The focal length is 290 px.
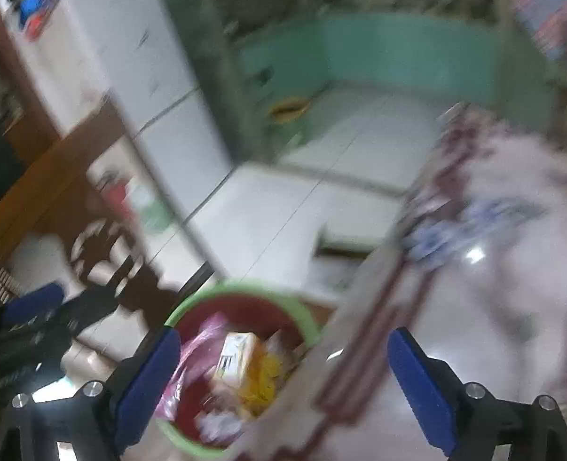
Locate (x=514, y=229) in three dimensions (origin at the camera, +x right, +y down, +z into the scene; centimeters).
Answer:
(28.7, -0.8, 27.6)

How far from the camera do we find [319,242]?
1065mm

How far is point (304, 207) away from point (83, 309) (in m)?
1.376

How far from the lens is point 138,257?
1.811 ft

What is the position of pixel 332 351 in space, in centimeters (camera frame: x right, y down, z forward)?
(4.5, 11.1, 24.7)

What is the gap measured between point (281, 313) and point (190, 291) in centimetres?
36.4

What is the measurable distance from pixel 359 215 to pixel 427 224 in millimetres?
1060

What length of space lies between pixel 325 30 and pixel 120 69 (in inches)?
74.75

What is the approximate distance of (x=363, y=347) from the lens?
0.239 meters

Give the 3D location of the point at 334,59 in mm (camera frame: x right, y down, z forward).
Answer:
(465, -1613, 2338)

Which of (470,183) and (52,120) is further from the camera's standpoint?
(52,120)

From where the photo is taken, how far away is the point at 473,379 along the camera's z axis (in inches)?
7.41

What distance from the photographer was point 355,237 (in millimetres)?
1269

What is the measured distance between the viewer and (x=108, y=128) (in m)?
0.449

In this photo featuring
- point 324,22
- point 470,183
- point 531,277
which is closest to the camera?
point 531,277

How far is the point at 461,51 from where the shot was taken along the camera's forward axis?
1.593 m

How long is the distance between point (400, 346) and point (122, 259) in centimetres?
56.7

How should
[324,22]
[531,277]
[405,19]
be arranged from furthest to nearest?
1. [324,22]
2. [405,19]
3. [531,277]

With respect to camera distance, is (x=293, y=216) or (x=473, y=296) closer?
(x=473, y=296)

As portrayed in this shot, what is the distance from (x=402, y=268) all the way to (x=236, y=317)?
0.272 metres

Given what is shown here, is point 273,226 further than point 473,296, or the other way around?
point 273,226

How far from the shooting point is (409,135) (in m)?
1.720

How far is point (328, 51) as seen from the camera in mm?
2301
